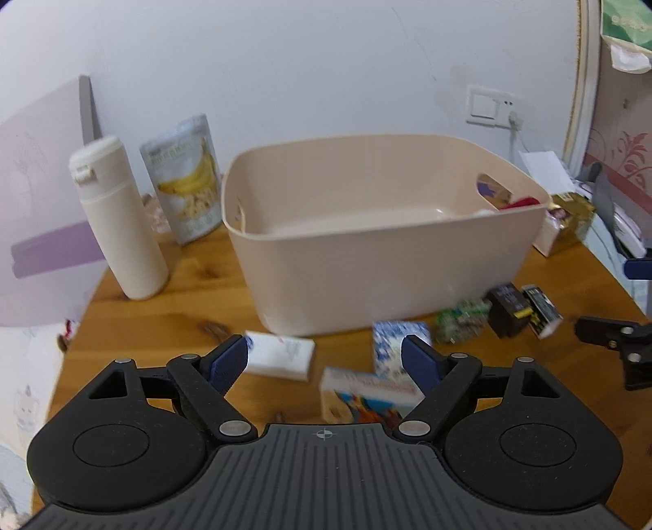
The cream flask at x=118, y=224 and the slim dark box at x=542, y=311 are 42.6 centimeters apart.
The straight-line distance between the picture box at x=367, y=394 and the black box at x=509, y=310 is 15.9 centimeters.
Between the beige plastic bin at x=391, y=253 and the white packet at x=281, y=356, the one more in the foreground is the beige plastic bin.
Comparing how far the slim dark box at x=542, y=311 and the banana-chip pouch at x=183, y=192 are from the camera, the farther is the banana-chip pouch.
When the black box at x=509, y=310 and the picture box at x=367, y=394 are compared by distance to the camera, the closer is the picture box.
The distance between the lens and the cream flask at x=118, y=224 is 24.8 centimeters.
